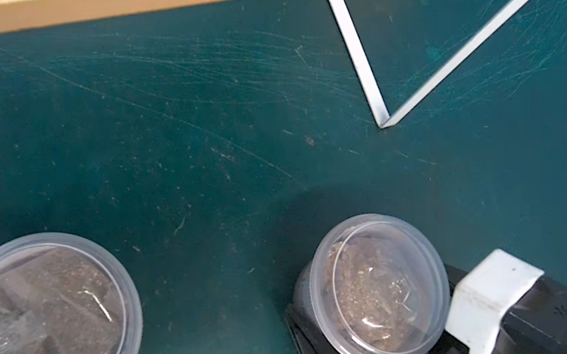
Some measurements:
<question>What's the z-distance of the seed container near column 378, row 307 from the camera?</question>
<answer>I'd say 9 inches.</answer>
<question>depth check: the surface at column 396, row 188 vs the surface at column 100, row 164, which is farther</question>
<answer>Farther: the surface at column 396, row 188</answer>
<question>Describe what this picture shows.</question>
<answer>Two round, clear-lidded tubs with brownish contents sit near the bottom of a scratched dark green surface, with a thin V-shaped silvery-white strip at the top and black and white gripper parts at the lower right.</answer>
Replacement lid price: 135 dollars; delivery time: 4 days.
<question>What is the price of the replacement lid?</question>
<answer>135 dollars</answer>
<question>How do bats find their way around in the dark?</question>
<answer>Most bats use echolocation, making calls and listening for the echoes.</answer>
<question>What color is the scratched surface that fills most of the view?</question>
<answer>Dark green</answer>
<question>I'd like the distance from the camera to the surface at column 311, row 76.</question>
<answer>Maybe 13 inches.</answer>
